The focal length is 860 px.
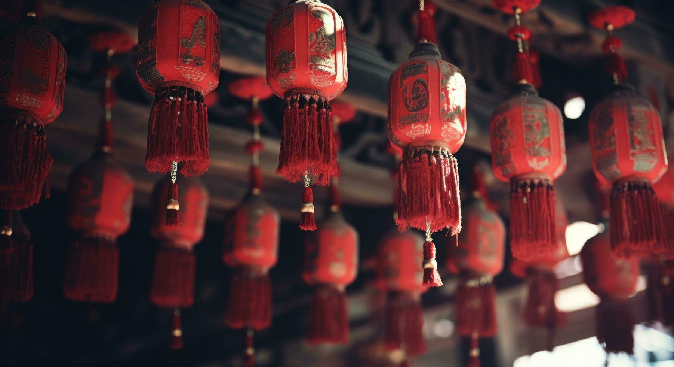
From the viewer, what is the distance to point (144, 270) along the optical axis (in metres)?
5.29

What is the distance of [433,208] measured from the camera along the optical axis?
2705 millimetres

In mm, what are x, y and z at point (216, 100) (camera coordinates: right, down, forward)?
(-604, -417, 4305)

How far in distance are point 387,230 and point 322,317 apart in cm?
118

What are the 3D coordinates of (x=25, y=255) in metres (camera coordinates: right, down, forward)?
(-1.21, 0.28, 3.32)

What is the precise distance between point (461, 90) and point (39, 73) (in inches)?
55.0

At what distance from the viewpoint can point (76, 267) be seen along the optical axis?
355cm

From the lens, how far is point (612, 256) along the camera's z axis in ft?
12.0

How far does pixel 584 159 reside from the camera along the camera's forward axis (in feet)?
15.3

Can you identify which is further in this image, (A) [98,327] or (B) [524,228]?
(A) [98,327]

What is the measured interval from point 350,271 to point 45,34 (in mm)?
2062

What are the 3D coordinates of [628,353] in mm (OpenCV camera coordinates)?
(1358, 789, 3994)

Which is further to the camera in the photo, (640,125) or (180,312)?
(180,312)

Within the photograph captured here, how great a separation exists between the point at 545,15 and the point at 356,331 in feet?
9.72

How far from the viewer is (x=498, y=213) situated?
5.26 metres

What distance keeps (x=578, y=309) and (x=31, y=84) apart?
16.0 ft

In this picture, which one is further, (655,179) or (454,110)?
(655,179)

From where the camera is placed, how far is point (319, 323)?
4.23 metres

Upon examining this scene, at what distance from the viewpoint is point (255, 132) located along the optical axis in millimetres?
4426

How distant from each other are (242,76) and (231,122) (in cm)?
62

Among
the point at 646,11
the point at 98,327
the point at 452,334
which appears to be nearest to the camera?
the point at 646,11

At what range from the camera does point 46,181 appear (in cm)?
291

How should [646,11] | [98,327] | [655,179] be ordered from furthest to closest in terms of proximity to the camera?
[98,327] > [646,11] > [655,179]
